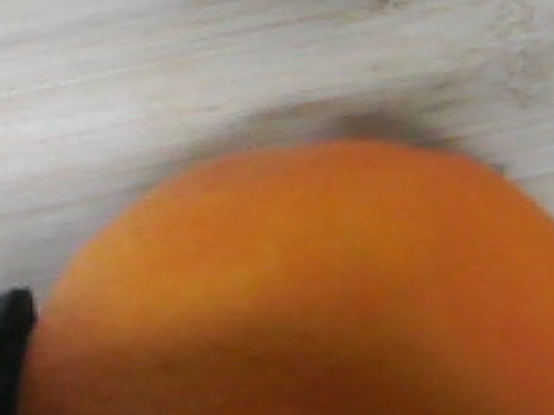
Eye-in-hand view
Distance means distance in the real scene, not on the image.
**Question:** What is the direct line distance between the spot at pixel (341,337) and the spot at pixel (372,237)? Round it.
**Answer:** about 1 cm

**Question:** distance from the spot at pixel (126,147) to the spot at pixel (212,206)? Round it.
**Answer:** about 5 cm

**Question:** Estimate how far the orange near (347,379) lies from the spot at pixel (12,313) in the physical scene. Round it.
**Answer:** about 4 cm

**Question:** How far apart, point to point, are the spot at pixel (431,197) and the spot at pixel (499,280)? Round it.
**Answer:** about 1 cm

